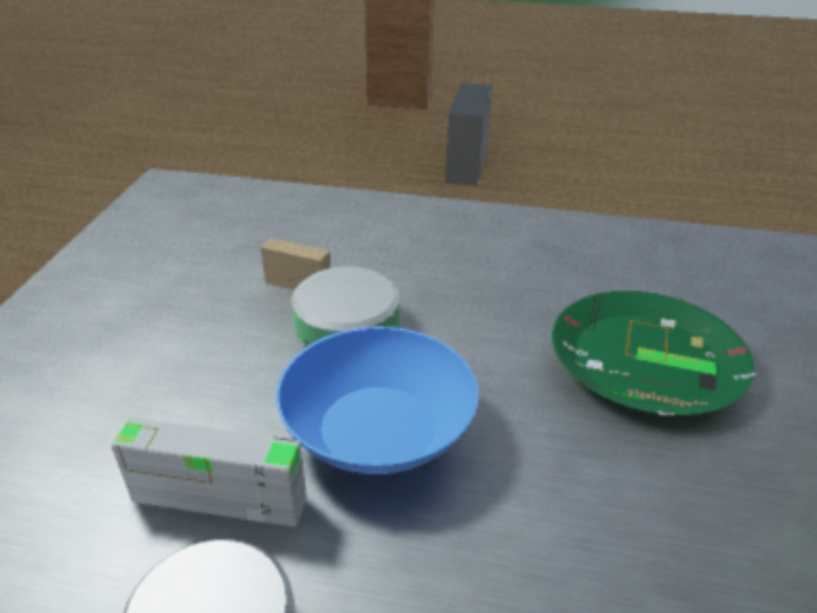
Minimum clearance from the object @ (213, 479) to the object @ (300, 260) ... 8 inches
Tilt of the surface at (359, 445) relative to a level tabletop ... 0°
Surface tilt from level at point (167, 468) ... 90°
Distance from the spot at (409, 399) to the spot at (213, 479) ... 6 inches
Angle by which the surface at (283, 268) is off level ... 90°
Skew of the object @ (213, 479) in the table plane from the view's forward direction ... 81°
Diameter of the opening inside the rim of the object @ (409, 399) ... 5 inches
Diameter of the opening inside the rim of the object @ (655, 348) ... 6 inches
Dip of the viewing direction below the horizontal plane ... 36°
